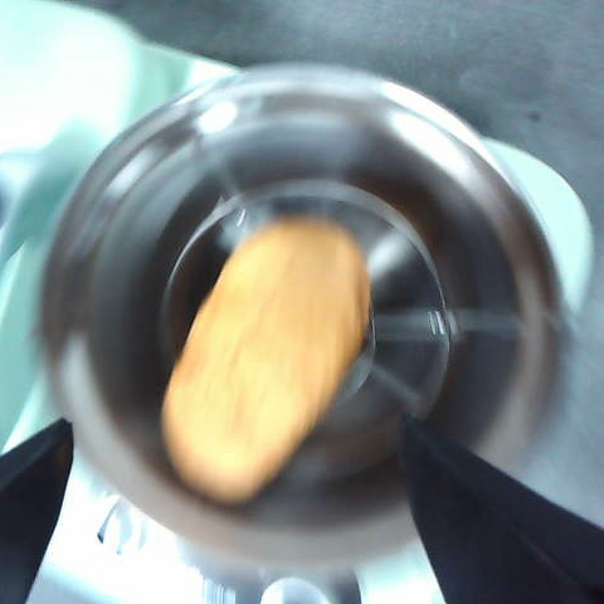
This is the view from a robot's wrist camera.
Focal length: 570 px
The approach depth from the fingertips to the orange-brown potato is about 5 cm.
